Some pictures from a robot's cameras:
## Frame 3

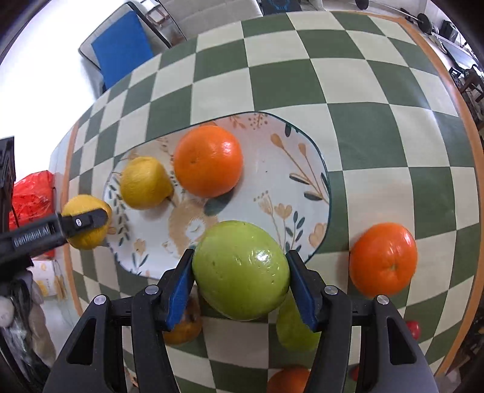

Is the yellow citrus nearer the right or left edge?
left

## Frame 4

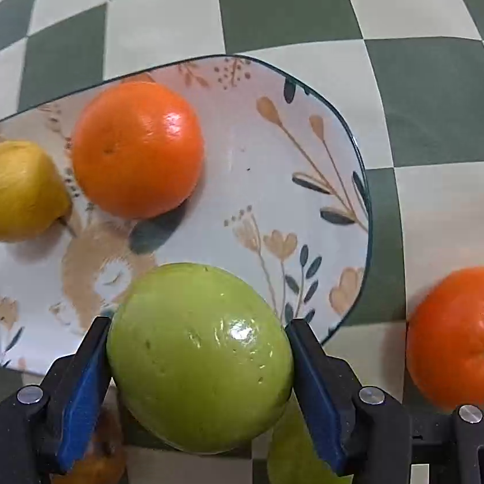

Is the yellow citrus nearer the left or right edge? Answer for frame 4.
left

